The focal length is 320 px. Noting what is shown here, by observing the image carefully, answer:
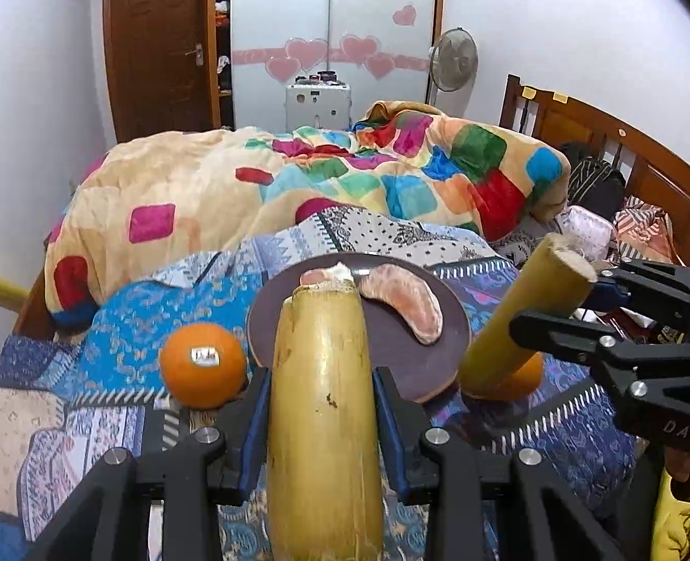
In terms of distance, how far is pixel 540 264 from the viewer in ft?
0.384

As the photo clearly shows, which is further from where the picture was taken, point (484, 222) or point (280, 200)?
point (484, 222)

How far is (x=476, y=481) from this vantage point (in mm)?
58

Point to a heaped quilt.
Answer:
[272, 181]

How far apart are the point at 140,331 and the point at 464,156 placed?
0.784 metres

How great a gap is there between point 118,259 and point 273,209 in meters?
0.300

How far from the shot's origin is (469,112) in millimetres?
1720

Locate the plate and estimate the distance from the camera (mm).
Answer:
(405, 366), 246 mm

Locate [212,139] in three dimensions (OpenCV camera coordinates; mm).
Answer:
(-382, -418, 803)

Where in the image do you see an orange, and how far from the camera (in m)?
(202,366), 0.187 m

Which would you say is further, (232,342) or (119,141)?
(119,141)

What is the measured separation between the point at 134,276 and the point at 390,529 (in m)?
0.520

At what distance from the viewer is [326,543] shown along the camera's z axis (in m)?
0.063

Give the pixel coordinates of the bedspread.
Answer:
(66, 427)

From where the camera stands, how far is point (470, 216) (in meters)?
0.616

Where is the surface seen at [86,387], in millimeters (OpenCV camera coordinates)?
(-235, 96, 204)

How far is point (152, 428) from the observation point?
0.615 feet

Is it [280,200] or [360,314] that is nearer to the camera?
[360,314]

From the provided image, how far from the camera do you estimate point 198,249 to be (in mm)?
469

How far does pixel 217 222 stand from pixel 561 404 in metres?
0.541

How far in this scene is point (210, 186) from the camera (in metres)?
0.543
